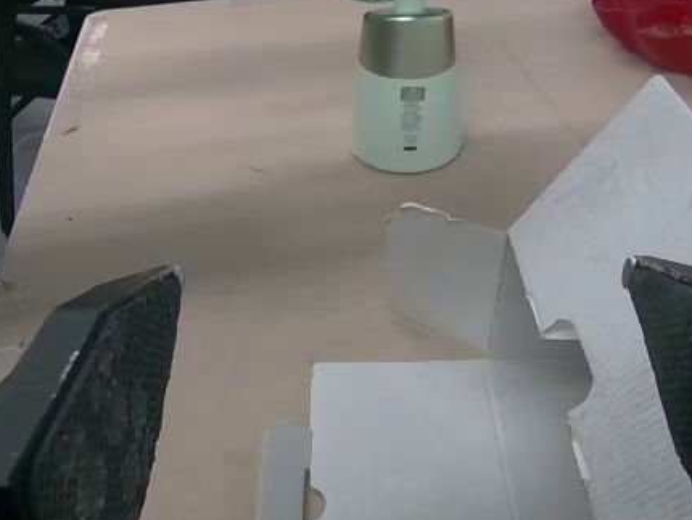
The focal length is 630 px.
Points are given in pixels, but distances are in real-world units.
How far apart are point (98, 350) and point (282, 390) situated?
234 mm

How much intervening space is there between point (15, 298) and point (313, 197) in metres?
0.182

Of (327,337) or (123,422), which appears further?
(327,337)

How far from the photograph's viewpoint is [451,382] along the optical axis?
286 mm

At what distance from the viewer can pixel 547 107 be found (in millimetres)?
476

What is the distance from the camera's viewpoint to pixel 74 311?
0.078 m

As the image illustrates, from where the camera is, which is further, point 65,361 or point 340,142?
point 340,142

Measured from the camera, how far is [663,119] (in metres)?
0.157

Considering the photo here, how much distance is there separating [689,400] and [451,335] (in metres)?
0.219

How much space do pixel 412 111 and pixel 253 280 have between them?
0.141m

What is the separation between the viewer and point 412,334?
0.312 meters

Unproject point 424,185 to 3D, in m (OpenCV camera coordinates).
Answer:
(0.051, -0.048, 0.406)

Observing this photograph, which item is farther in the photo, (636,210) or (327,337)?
(327,337)

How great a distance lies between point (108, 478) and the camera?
0.072m

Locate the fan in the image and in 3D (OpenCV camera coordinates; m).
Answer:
[404, 28], at (0.034, -0.134, 0.358)

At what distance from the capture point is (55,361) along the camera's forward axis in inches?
2.67

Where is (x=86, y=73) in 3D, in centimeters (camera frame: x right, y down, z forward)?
(-23.0, -16.5, 55.3)

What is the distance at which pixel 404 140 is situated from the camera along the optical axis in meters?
0.398
